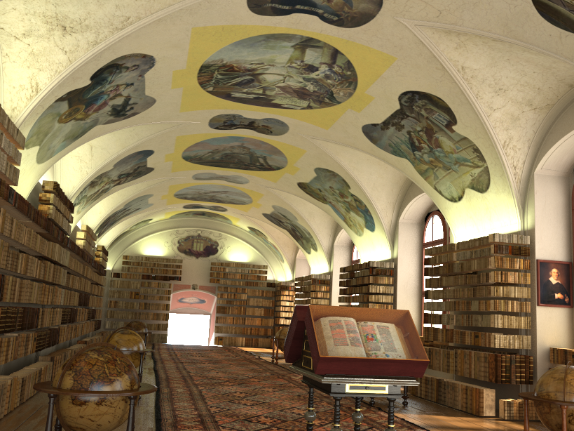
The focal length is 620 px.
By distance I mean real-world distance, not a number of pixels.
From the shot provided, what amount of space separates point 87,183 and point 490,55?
13029 millimetres

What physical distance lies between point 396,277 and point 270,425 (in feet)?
37.6

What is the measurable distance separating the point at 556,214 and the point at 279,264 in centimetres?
2566

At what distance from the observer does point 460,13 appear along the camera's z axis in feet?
34.9

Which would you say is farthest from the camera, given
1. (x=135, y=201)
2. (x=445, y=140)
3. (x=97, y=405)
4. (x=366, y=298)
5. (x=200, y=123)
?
(x=135, y=201)

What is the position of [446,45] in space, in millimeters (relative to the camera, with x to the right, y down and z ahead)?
(3062, -3257, 11807)

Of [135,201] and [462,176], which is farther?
[135,201]

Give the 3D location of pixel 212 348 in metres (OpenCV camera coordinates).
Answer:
(-3.85, 6.88, 32.40)

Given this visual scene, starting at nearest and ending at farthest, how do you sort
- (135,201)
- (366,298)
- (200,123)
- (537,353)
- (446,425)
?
(446,425) < (537,353) < (200,123) < (366,298) < (135,201)

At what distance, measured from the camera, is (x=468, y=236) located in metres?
16.2

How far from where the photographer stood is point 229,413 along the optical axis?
37.6ft

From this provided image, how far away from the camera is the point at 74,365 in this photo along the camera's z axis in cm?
651

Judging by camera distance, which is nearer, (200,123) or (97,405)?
(97,405)

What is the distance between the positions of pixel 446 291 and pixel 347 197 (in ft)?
25.3

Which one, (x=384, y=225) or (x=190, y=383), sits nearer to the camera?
(x=190, y=383)

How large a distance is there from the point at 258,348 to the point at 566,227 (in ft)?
79.1

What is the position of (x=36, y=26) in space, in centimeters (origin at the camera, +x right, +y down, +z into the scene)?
(-434, -328, 1081)

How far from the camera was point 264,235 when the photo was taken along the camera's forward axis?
36.6 m

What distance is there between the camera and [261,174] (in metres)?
24.8

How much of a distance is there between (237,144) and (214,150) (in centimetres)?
118

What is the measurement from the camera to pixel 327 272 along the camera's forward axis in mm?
29271

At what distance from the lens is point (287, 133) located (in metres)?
19.2

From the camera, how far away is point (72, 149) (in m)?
15.6
